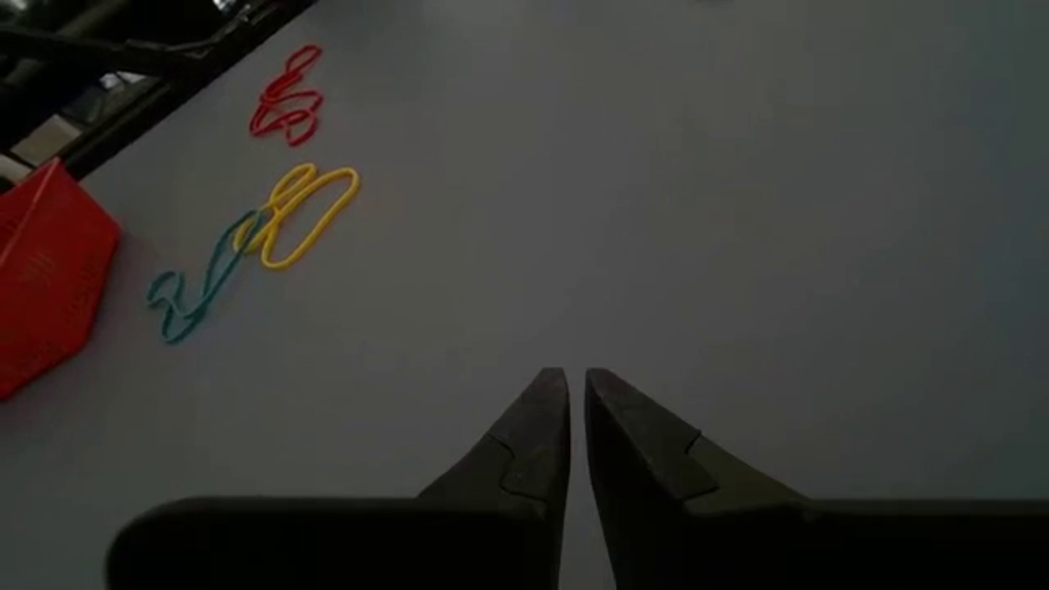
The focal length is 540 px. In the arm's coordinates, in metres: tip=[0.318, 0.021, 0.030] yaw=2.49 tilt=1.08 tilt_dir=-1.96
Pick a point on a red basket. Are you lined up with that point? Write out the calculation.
Red basket: pixel (59, 235)
Spot straight below the gripper: (641, 459)
Offset right in the picture ≈ -0.335 m
Offset up in the picture ≈ 0.182 m
Picture right, in the arm's axes = (cos(yaw), sin(yaw)) = (cos(2.49), sin(2.49)) = (-0.795, 0.606)
Picture up, in the arm's axes = (-sin(yaw), cos(yaw)) = (-0.606, -0.795)
Move = offset right × picture right + offset up × picture up = -0.335 × (-0.795, 0.606) + 0.182 × (-0.606, -0.795) = (0.156, -0.348) m
New position = tip + move = (0.318, 0.021) + (0.156, -0.348) = (0.474, -0.327) m
Distance to move = √(0.156² + (-0.348)²) = 0.381 m
Lined up (within 0.02 m)? 0.381 ≥ 0.02, so no
